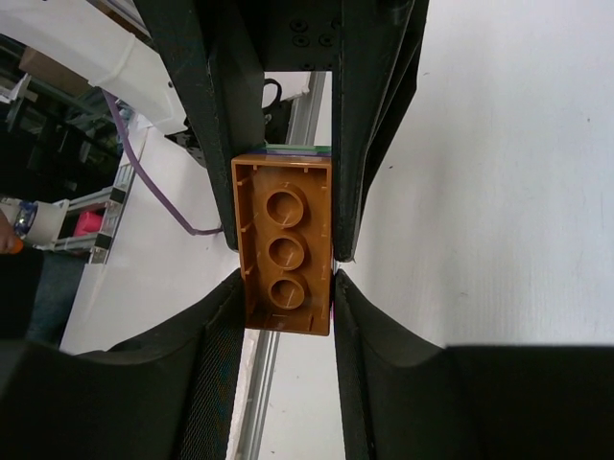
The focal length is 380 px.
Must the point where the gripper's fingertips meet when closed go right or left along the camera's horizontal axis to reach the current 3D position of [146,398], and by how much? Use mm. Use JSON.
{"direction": "left", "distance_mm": 17}

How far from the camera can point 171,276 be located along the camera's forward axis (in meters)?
0.617

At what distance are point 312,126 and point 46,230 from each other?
32.89 inches

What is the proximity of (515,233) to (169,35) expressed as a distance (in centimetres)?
30.1

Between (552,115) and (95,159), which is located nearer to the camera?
(552,115)

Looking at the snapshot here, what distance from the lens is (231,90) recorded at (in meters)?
0.118

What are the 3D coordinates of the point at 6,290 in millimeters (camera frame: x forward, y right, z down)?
(830, -673, 124)

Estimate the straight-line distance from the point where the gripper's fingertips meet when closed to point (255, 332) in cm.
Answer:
32.9

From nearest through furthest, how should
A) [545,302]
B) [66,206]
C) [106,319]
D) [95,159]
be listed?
[545,302]
[106,319]
[66,206]
[95,159]

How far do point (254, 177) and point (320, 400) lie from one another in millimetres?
313

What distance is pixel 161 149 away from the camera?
0.803 meters

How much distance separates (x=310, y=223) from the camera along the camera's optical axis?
0.126 m

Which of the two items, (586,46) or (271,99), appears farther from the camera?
(271,99)

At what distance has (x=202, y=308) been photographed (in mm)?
101

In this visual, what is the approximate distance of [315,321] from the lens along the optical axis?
0.138m

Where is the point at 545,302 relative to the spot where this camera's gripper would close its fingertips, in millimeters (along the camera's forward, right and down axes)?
(132, 186, 34)

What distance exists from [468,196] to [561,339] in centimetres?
14.0

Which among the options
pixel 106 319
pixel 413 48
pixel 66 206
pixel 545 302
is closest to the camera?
pixel 413 48

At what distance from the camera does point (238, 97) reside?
12.4 cm

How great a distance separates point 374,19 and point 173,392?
0.093 metres

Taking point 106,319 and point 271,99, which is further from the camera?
point 106,319

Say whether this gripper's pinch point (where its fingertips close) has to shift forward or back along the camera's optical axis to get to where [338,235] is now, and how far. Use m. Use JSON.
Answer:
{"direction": "back", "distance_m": 0.024}

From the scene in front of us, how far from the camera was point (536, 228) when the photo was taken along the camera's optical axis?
0.301 meters

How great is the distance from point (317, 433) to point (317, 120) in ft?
1.259

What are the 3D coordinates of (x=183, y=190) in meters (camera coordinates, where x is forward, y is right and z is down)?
(0.684, -0.225, -0.083)

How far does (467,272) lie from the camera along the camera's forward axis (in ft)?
1.063

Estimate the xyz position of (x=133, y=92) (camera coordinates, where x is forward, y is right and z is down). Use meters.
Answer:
(0.373, -0.174, -0.144)
